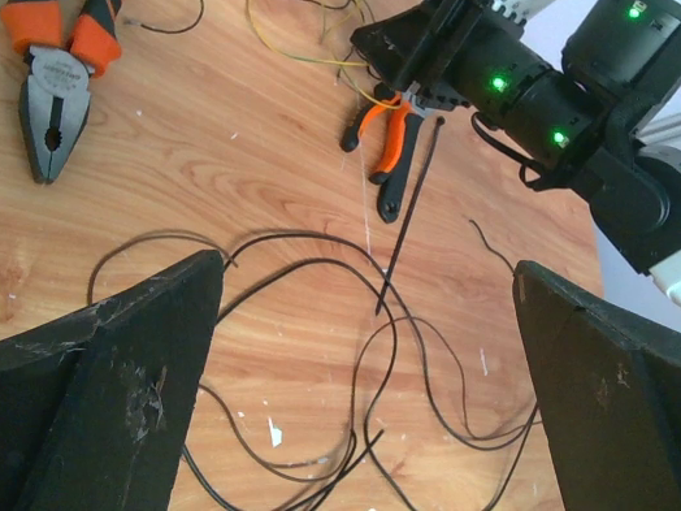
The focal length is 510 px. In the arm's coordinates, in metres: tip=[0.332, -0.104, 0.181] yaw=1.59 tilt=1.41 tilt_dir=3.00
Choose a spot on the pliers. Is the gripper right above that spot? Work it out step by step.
Pliers: at (55, 100)
Where the gripper would land: (130, 341)
Offset right in the image ≈ -0.070 m
Offset up in the image ≈ 0.101 m
Image right, in the arm's axes = (cos(yaw), sin(yaw)) = (cos(1.59), sin(1.59)) = (-0.019, 1.000)
Image up, in the arm's axes = (-sin(yaw), cos(yaw)) = (-1.000, -0.019)
Move = offset right · image right + offset up · image up = -0.070 · (-0.019, 1.000) + 0.101 · (-1.000, -0.019) = (-0.100, -0.072) m
New position = tip + move = (0.332, -0.104) + (-0.100, -0.072) = (0.232, -0.176) m
Distance to move = √((-0.100)² + (-0.072)²) = 0.123 m
Lined up (within 0.02 m)? 0.123 ≥ 0.02, so no
